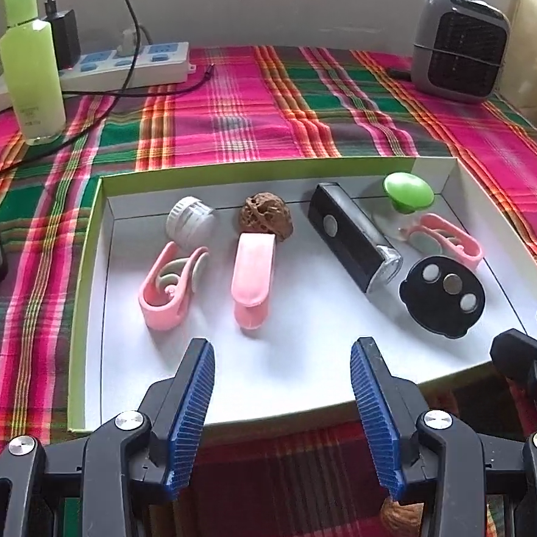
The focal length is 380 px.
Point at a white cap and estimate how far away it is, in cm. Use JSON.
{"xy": [191, 216], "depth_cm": 19.5}
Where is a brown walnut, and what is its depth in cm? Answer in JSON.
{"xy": [264, 216], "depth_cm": 20.3}
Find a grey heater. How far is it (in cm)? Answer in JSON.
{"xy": [458, 44], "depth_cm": 35.1}
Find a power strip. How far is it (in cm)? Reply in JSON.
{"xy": [123, 66], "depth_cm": 34.0}
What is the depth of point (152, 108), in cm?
32.0
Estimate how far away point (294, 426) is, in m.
0.139
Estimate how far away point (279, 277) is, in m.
0.206
